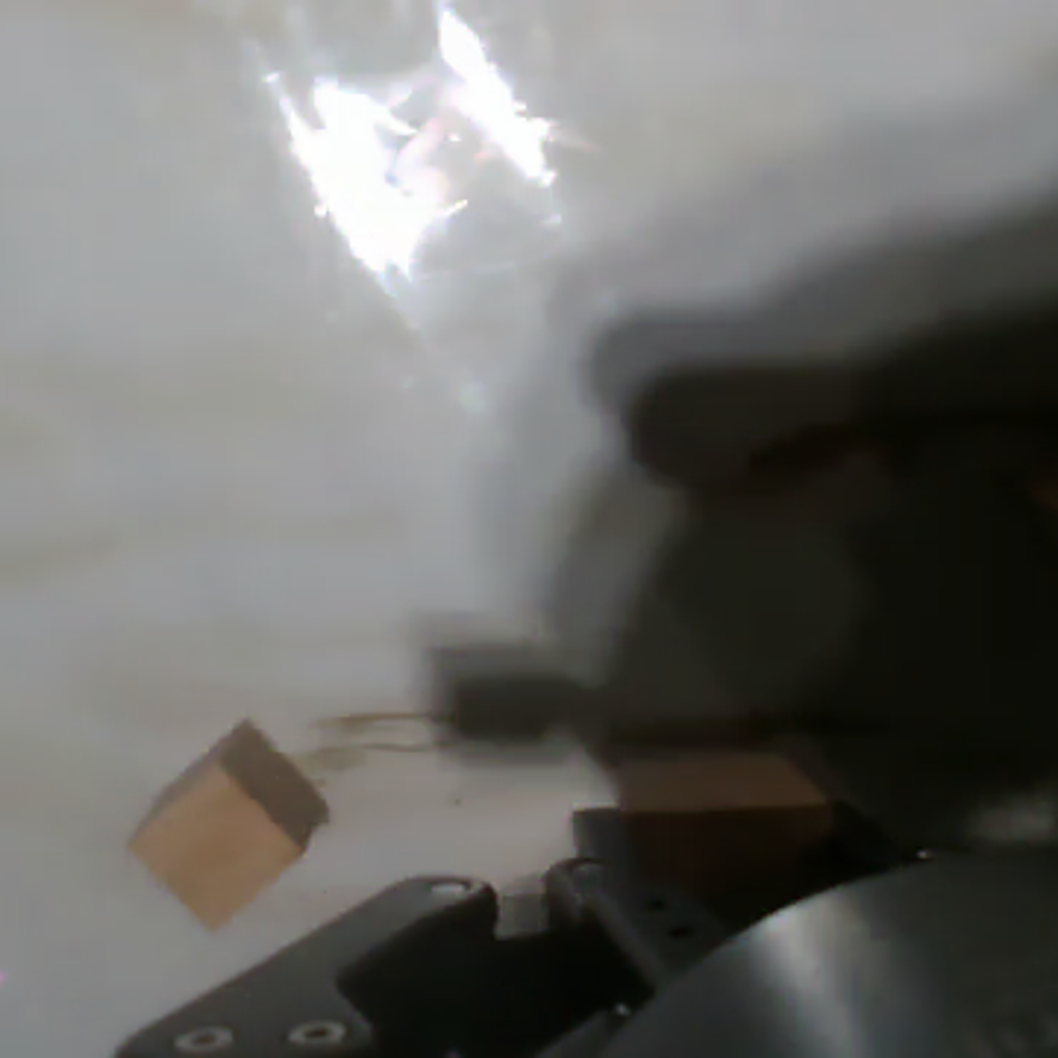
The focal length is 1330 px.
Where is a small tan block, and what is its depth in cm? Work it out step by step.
Position in the image: (236, 818)
Endpoints: (167, 887), (290, 764)
Size in pixels = sqrt((290 - 167)**2 + (887 - 764)**2) = 174 px
True size ~ 4.3 cm
Depth = focal length * true size / size in pixels = 1330 * 4.3 / 174 = 32.9 cm
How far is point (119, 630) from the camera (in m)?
0.326
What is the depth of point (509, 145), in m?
0.298
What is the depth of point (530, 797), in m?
0.332
